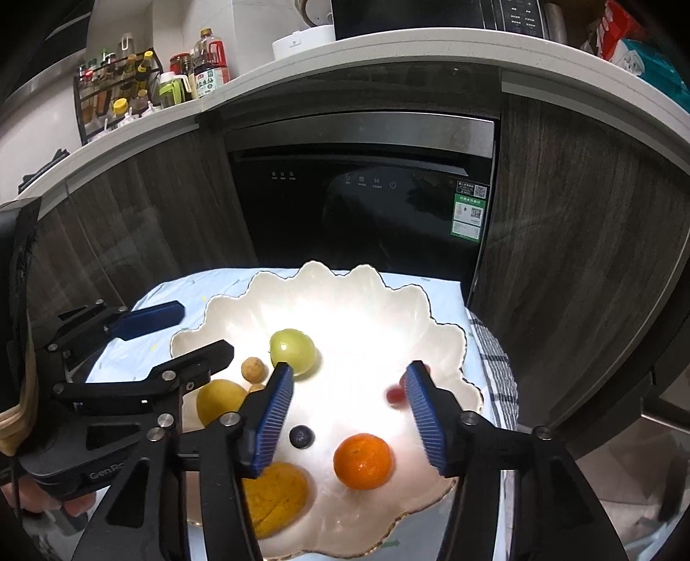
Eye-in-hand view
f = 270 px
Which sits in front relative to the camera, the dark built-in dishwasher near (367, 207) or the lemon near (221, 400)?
The lemon.
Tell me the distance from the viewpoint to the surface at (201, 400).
Around 192 mm.
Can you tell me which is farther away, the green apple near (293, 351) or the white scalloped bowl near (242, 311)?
The white scalloped bowl.
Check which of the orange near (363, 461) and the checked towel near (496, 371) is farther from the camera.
The checked towel.
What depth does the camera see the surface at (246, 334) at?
Around 283 mm.
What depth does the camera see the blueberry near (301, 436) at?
Around 202 mm.
